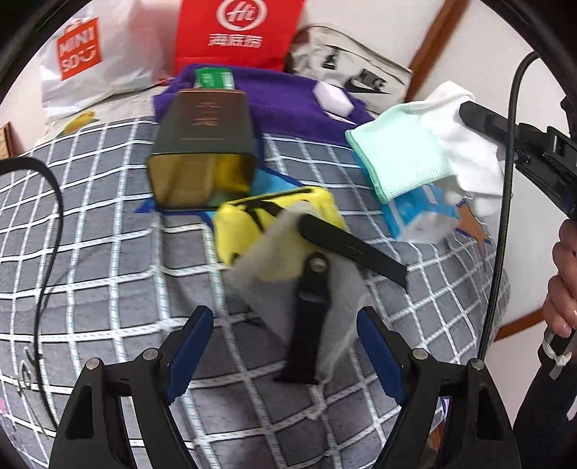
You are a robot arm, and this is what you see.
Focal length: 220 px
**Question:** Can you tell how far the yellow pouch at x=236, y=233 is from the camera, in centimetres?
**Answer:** 14.4 centimetres

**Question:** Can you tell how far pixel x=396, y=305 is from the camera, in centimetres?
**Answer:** 18.2 centimetres

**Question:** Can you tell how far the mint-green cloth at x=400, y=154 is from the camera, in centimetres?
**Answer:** 10.8 centimetres

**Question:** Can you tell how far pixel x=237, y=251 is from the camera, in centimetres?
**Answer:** 14.2 centimetres

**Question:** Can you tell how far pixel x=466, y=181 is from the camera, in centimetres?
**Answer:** 10.3 centimetres

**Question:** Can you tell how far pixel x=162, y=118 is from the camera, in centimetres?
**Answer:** 17.8 centimetres

